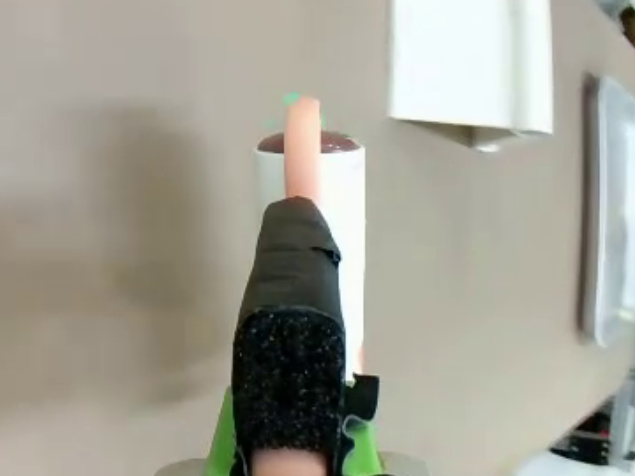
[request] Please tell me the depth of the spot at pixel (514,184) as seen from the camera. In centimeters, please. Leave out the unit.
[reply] 59.0
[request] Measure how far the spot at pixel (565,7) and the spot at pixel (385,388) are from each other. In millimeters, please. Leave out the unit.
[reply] 548
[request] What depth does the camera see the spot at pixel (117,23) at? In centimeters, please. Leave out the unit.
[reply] 26.1
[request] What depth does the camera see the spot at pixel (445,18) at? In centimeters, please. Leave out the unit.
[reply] 42.0
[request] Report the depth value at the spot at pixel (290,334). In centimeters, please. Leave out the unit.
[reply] 10.4
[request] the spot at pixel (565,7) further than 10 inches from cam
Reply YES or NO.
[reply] YES
